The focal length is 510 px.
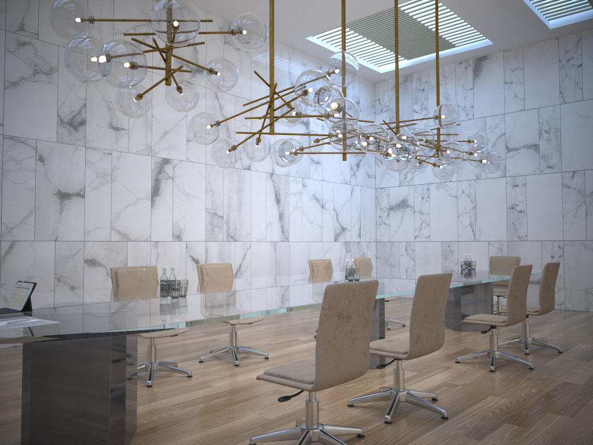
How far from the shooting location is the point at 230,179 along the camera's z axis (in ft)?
28.5

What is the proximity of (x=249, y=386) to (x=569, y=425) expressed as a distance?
239 cm

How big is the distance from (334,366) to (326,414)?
1.02 meters

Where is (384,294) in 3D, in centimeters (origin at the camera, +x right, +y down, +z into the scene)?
(64, 53, 376)

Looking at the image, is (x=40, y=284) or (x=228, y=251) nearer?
(x=40, y=284)

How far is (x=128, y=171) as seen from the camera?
7.26 metres

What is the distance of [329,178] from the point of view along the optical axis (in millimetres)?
10720

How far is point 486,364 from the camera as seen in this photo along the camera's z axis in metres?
5.13

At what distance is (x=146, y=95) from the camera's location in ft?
13.4

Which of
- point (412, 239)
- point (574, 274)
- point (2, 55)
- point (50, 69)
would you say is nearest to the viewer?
point (2, 55)

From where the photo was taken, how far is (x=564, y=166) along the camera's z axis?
30.7 feet

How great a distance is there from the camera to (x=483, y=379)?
4542 millimetres

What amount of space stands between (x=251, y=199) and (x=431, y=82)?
5.04 metres

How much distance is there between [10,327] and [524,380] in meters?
4.05

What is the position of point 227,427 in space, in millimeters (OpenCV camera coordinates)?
(-454, 1347, 3370)

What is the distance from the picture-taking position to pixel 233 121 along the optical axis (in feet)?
28.8

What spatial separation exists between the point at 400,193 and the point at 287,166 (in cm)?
693

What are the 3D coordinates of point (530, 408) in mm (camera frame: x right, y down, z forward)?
(1709, 1357, 3756)

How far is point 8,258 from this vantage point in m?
6.06

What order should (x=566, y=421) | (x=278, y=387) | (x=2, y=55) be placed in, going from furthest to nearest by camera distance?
(x=2, y=55) → (x=278, y=387) → (x=566, y=421)

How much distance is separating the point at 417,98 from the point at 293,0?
14.4 ft

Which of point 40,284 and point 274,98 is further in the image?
point 40,284

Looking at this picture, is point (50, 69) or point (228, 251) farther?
point (228, 251)
